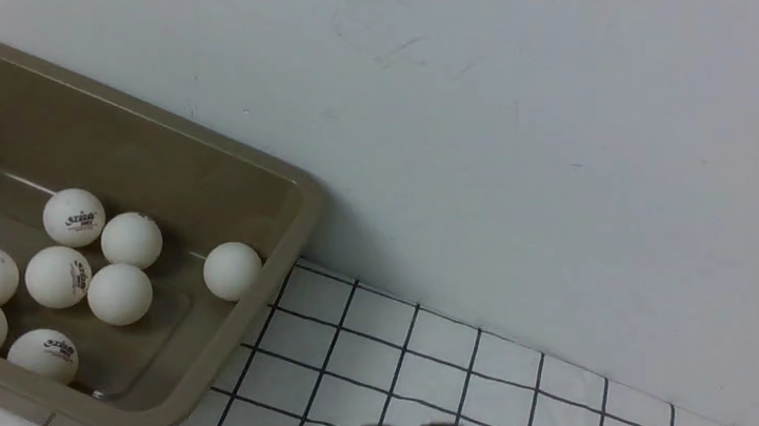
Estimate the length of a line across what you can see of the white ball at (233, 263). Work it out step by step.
Real size ≈ 4.0 cm
Opposite edges: (213, 293), (246, 245)
Apparent size = sqrt((246 - 213)^2 + (293 - 245)^2) = 58 px
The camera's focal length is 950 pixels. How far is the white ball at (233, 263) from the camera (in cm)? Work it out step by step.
Distance from the camera = focal length * real size / apparent size = 950 * 4.0 / 58 = 65.5 cm
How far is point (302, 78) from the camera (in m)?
0.595
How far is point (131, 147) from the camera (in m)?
0.653
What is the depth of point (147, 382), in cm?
61.1
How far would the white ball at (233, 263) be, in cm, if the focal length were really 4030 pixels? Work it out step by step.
Distance from the camera = focal length * real size / apparent size = 4030 * 4.0 / 58 = 277.9 cm
